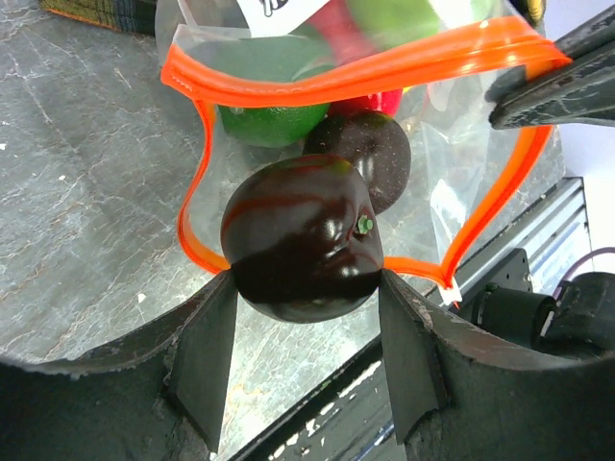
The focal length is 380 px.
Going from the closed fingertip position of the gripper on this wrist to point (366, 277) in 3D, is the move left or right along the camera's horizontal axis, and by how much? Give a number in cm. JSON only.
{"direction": "right", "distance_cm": 2.1}

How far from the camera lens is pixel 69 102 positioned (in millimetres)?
185

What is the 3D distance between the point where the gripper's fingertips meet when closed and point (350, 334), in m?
0.167

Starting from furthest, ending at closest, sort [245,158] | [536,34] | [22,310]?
[245,158], [22,310], [536,34]

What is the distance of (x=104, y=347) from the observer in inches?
3.18

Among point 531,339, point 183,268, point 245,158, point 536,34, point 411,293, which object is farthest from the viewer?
point 531,339

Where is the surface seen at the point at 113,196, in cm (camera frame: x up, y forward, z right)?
(1.8, 19.8, -10.6)

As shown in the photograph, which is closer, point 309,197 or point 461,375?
point 461,375

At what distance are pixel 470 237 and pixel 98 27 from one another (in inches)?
8.41

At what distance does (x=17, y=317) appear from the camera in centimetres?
17.6

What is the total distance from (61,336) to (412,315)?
0.178 m

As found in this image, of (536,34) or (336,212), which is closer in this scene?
(536,34)

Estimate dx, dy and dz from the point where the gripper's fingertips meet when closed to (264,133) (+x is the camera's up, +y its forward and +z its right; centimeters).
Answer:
(6.9, 4.2, -2.2)

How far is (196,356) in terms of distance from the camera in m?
0.093

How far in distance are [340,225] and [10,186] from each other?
0.518ft

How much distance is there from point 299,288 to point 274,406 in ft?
0.566

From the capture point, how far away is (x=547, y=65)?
10.5 centimetres

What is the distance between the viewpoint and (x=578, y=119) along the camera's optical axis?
12.3cm

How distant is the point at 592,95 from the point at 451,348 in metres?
0.087

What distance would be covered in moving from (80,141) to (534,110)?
20.0 cm

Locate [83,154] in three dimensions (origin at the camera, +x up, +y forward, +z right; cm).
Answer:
(3.9, 18.9, -11.7)

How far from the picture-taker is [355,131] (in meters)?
0.205

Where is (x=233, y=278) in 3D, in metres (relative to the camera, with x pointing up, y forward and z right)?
(-0.018, 0.138, -0.029)

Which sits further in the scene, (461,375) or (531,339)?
(531,339)

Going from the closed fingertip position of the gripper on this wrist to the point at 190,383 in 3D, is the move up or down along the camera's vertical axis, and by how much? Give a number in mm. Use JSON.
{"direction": "down", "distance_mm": 17}

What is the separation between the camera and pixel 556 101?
108 millimetres

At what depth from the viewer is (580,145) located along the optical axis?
53.7 cm
